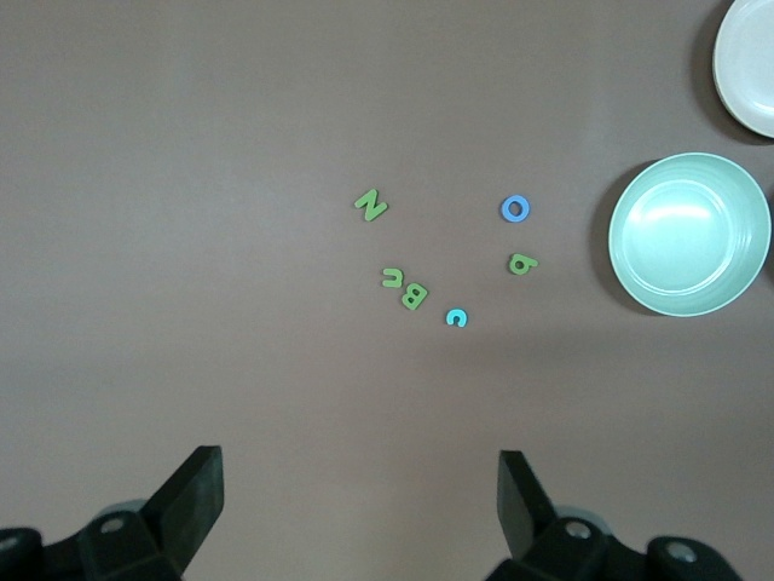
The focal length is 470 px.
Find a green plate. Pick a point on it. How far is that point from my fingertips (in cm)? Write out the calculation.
Where the fingertips would meet: at (361, 473), depth ≈ 16.4 cm
Green plate: at (689, 241), depth ≈ 58.5 cm
Forward = object depth - fingertip depth = 58.5 - 16.4 = 42.1 cm
Right of the fingertips ≈ 38.7 cm
Down from the fingertips ≈ -13.0 cm
Straight-line distance = √(forward² + right² + down²) = √(42.1² + 38.7² + (-13.0)²) = 58.6 cm
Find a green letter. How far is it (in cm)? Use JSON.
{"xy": [367, 200], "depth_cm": 58.2}
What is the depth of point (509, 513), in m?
0.14
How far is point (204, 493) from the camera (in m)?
0.14
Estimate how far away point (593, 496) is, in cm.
62.8
